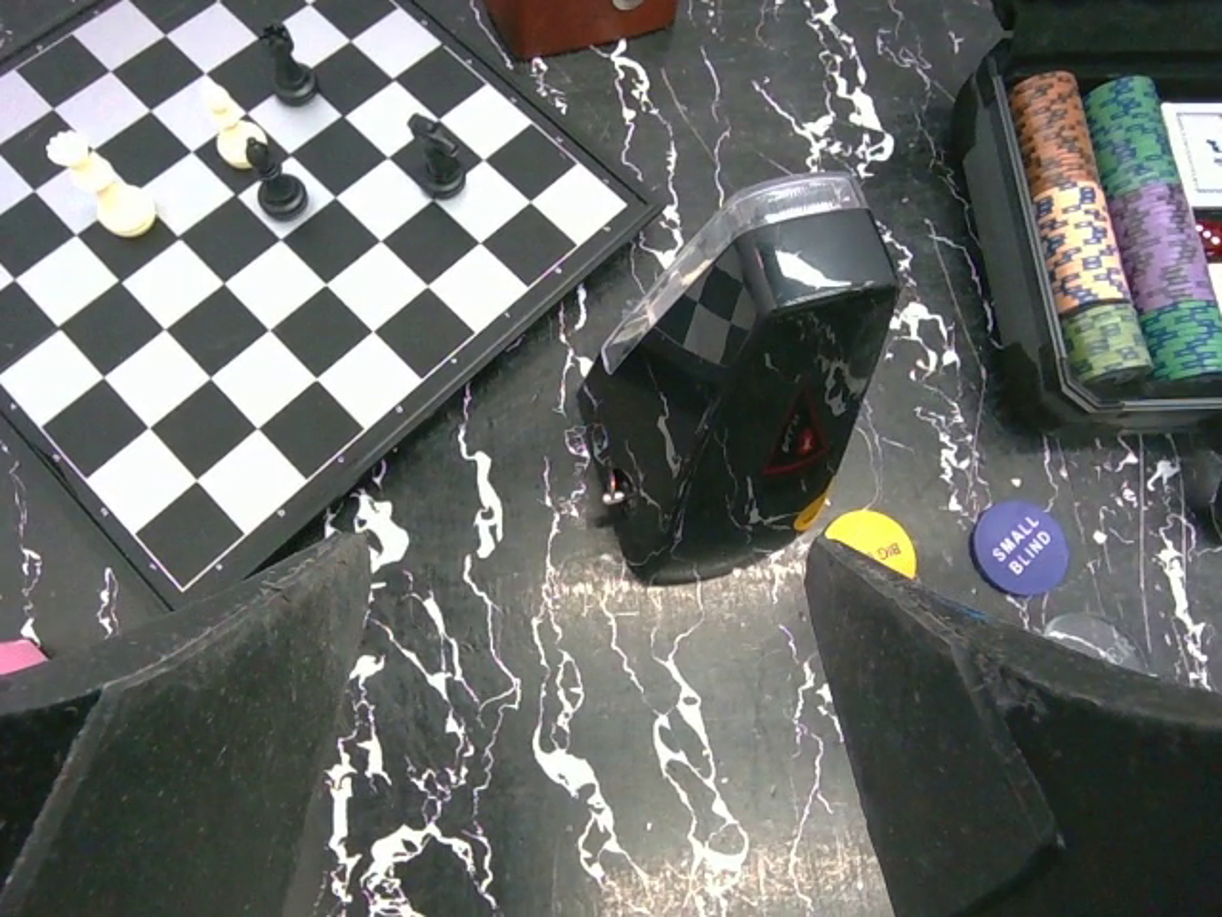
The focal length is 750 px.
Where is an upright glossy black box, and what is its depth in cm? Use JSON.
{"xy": [745, 383], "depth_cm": 21.1}
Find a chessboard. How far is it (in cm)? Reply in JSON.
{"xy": [249, 249], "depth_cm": 37.4}
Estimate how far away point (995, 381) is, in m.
0.40
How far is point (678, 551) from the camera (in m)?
0.33
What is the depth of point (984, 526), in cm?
37.2
